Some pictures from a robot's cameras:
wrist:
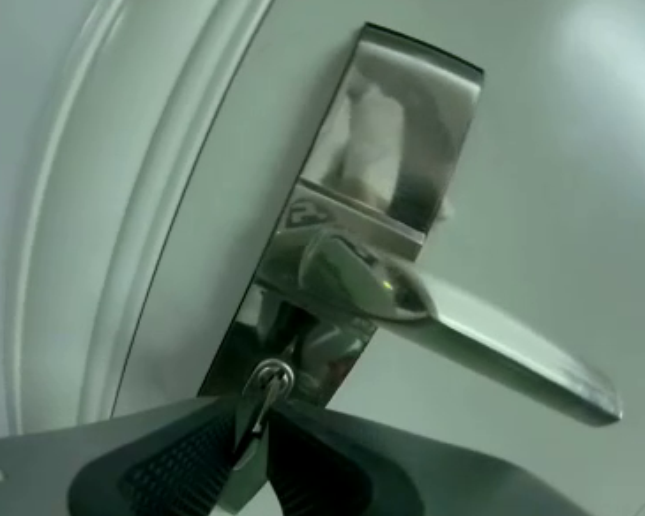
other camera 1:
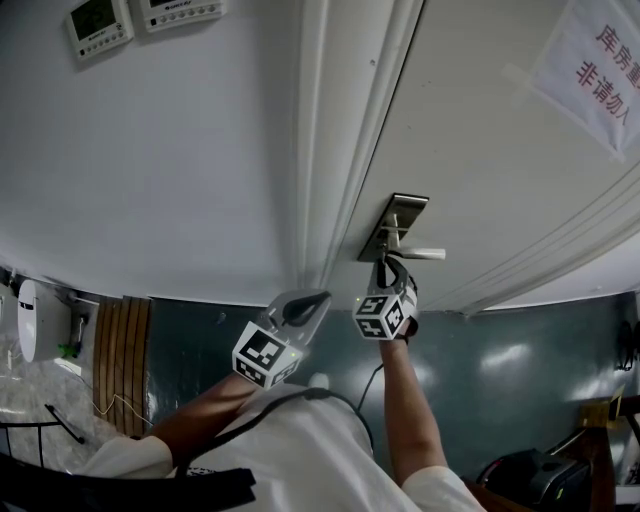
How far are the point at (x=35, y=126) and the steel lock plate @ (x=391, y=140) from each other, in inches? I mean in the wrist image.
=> 10.3 inches
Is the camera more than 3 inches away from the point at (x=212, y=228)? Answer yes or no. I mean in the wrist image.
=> yes
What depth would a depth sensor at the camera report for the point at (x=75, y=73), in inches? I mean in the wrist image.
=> 4.1 inches
